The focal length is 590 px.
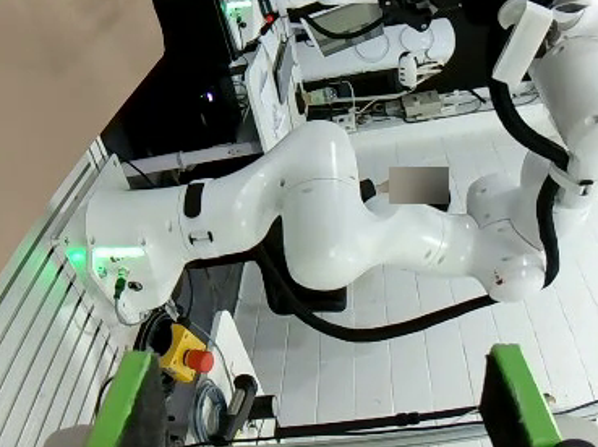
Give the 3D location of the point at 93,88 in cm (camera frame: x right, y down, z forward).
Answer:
(-23.9, -15.4, 63.7)

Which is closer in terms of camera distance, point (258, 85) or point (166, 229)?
point (166, 229)

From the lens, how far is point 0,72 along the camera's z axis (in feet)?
1.524

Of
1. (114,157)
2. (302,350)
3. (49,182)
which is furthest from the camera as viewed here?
(302,350)

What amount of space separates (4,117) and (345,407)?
270.9 centimetres

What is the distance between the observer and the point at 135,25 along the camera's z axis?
2.532 ft

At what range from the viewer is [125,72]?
72.3 cm

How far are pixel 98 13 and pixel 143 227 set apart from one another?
0.299 metres

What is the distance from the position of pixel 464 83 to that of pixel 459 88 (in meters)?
0.064

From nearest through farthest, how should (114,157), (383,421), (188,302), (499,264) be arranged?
(499,264)
(114,157)
(188,302)
(383,421)

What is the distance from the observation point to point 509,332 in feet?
9.848

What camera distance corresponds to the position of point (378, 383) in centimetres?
298.4

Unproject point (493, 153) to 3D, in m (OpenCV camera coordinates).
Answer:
(1.549, -0.557, 4.481)

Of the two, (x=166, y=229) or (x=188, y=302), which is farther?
(x=188, y=302)

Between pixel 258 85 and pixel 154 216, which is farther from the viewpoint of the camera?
pixel 258 85

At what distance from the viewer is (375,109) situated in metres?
5.369

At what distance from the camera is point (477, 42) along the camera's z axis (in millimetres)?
4861

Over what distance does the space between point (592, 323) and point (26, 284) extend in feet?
9.732

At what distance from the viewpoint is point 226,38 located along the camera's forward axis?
175.3 cm

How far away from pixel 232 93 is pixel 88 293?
91.72 inches

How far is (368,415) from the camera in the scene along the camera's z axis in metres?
2.843

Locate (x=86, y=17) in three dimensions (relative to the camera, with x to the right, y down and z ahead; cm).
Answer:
(-25.3, -24.0, 63.2)

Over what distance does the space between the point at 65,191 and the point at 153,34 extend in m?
0.265
